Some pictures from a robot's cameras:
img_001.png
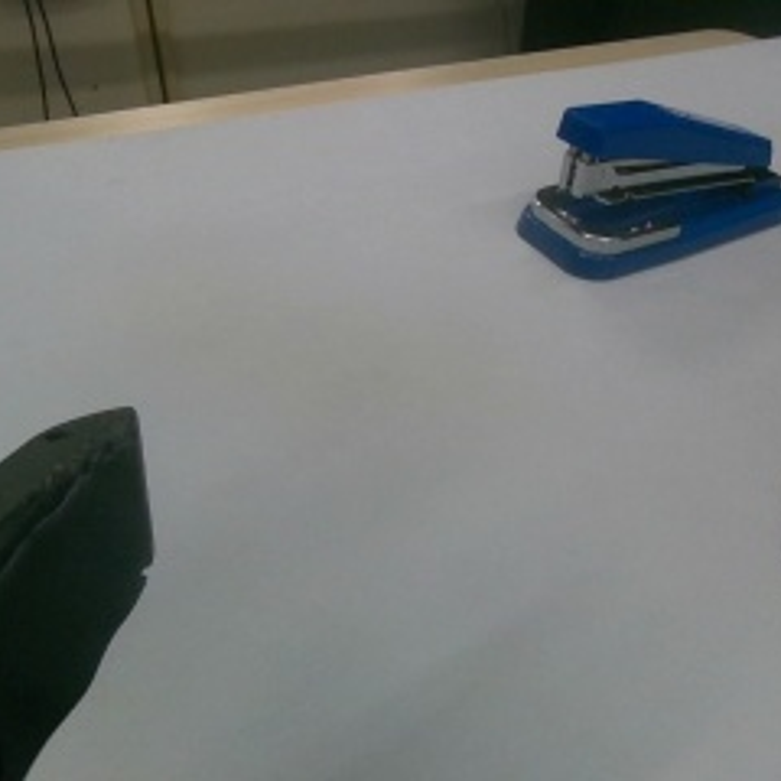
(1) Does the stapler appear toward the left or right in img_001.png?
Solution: right
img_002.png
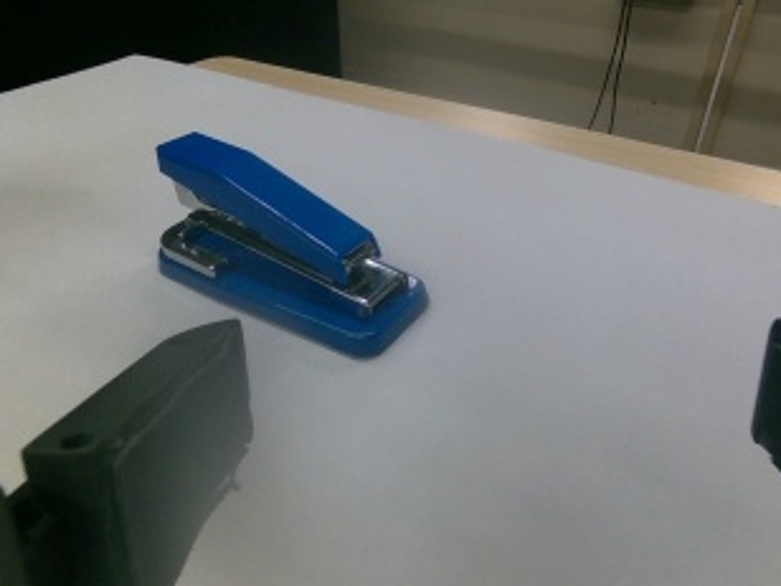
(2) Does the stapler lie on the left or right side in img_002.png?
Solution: left
